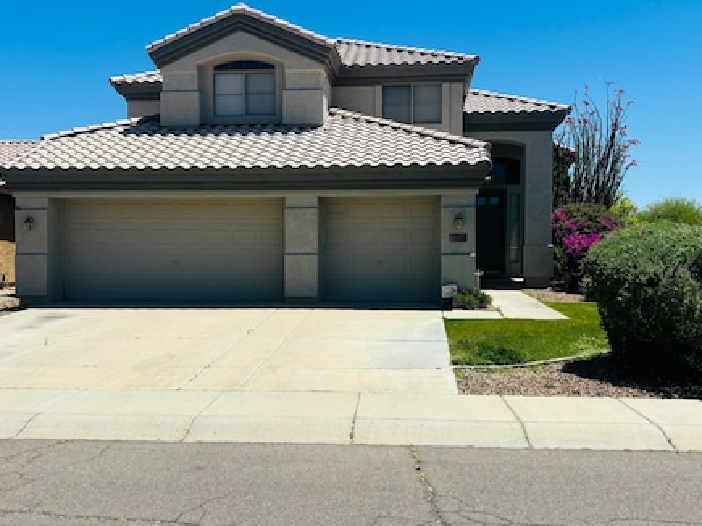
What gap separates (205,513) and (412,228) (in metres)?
13.4

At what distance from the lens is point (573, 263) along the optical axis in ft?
73.0

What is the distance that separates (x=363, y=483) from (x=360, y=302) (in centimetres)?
1213

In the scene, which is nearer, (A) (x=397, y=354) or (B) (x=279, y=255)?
(A) (x=397, y=354)

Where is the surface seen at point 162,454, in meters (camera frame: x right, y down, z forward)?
(-1.73, 1.75, 7.08)

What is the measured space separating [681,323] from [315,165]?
9.77 meters

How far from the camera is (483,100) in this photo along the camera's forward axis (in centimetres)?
2478

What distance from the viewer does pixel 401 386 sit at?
975 centimetres

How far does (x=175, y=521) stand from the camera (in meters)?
5.31

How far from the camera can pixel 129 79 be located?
23112 millimetres

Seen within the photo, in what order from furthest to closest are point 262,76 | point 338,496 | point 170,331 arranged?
point 262,76 → point 170,331 → point 338,496

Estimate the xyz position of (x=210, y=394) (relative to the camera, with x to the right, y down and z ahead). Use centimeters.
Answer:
(-169, 159, 936)

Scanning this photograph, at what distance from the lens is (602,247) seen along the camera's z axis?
11.2 metres

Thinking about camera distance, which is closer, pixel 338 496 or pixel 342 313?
pixel 338 496

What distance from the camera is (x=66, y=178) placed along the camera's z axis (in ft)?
59.2

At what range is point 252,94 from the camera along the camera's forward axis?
20.9 metres

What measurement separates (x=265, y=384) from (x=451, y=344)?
12.4 feet

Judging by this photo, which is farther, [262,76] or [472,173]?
[262,76]

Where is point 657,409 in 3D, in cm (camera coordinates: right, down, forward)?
(340, 162, 866)

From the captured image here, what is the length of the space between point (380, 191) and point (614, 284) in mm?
8050

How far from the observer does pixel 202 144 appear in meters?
19.2

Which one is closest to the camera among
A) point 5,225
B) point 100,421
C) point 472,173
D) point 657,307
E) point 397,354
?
point 100,421

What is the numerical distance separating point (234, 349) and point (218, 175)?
6444mm
